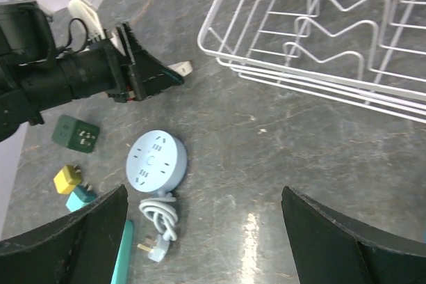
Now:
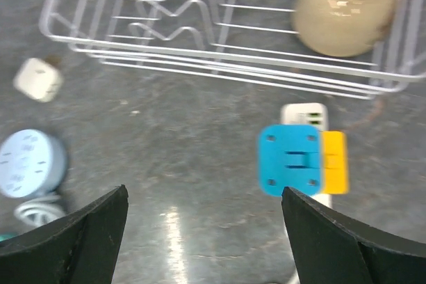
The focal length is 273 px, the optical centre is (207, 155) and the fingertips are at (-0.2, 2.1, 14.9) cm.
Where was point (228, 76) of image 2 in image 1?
[381, 109]
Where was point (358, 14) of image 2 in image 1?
out of view
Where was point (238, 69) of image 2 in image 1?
[398, 103]
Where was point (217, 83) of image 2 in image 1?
[365, 113]
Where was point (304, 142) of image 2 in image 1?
out of view
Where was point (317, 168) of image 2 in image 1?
out of view
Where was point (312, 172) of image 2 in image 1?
out of view
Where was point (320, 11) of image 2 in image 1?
out of view
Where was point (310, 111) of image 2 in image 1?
out of view
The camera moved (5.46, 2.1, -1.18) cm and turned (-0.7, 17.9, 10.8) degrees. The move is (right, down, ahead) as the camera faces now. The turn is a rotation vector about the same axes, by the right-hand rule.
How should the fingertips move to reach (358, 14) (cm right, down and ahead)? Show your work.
Match in image 1: out of view, so can't triangulate
Depth by eye ≈ 28.0 cm
Right of the camera ≈ 15.7 cm
Down from the camera ≈ -14.7 cm
From the fingertips = (right, down, depth) − fingertips = (15.7, -14.7, 28.0) − (-0.2, 2.1, 14.9) = (15.9, -16.8, 13.1) cm
Would closing now pinch that exact spot? no
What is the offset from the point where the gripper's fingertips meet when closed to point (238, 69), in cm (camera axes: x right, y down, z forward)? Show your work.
Match in image 1: (398, 103)
Lens distortion: small
With the camera's turn undone = (398, 103) rotated by (0.7, -17.9, -10.8) degrees = (281, 84)
Parallax in x = 281 − 238 = 43 px
Pixels from centre = 281 − 207 = 74 px
Depth = (focal length × move right − pixels from centre × move ahead) ÷ parallax = (273 × 5.46 − 74 × (-1.18)) ÷ 43 = (1490.58 − (-87.32)) ÷ 43 = 1577.9 ÷ 43 = 36.7 cm
Right of the camera ≈ 4.1 cm
Down from the camera ≈ -11.7 cm
From the fingertips = (right, down, depth) − fingertips = (4.1, -11.7, 36.7) − (-0.2, 2.1, 14.9) = (4.3, -13.8, 21.8) cm
Would closing now pinch that exact spot? no
